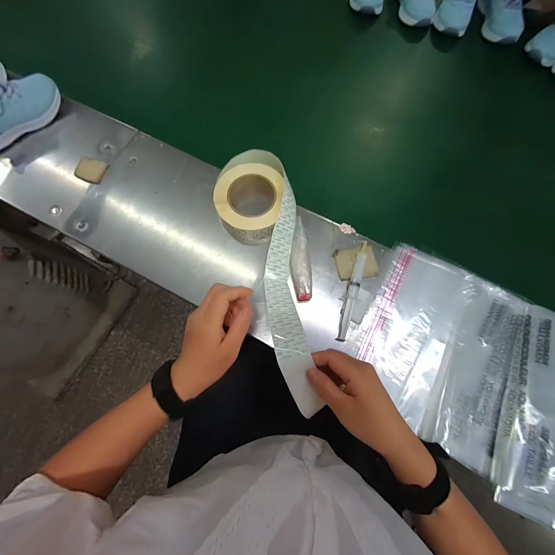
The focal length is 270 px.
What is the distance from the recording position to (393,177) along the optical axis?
0.724 meters

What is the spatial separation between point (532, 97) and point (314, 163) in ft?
1.662

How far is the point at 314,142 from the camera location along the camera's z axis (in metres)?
0.814

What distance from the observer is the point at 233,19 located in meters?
0.693

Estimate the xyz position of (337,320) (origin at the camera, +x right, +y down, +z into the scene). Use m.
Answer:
(0.097, 0.069, 0.430)

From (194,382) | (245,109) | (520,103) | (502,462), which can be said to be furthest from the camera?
(245,109)

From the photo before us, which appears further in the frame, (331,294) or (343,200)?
(343,200)

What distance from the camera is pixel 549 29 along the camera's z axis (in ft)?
1.932

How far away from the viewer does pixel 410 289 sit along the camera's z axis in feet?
1.411

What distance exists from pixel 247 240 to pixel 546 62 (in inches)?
30.47

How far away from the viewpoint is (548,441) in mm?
344

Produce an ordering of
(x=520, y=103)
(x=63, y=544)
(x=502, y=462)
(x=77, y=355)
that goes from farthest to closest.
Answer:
1. (x=77, y=355)
2. (x=520, y=103)
3. (x=502, y=462)
4. (x=63, y=544)

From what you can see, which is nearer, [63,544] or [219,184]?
[63,544]

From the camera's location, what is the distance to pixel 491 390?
1.288 ft

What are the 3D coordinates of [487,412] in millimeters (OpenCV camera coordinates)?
(303, 195, 383)

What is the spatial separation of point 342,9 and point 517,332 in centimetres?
82.8

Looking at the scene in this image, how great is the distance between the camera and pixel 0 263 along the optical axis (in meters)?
0.685

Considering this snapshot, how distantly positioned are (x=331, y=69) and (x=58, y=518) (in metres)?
0.963

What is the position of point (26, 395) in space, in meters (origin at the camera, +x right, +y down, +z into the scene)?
(-0.963, 0.452, 1.019)

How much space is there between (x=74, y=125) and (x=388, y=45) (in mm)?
761

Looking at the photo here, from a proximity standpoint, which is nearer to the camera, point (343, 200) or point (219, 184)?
point (219, 184)

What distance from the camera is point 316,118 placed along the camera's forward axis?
2.576 feet

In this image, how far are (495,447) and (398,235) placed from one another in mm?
494
